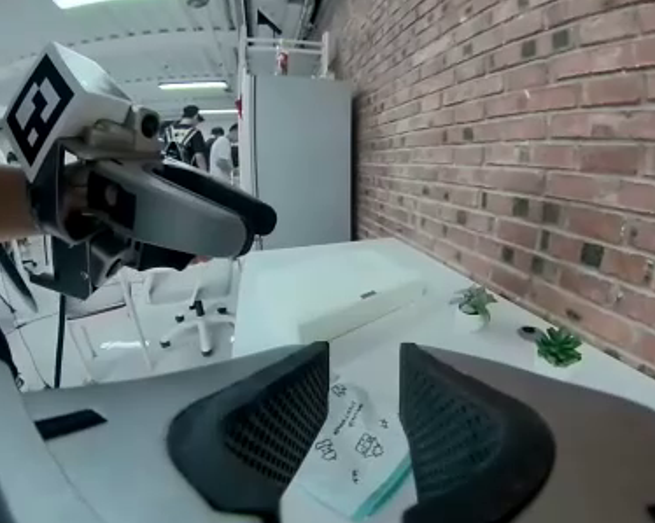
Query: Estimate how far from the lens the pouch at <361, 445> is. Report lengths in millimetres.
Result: about 279 mm
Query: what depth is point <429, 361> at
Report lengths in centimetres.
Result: about 9.6 cm
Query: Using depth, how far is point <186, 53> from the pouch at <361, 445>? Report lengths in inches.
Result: about 183.3 in
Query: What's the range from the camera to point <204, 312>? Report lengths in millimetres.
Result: about 1723 mm
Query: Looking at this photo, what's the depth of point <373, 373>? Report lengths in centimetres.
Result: about 42.0 cm
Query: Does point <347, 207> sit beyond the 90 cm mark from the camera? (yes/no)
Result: yes
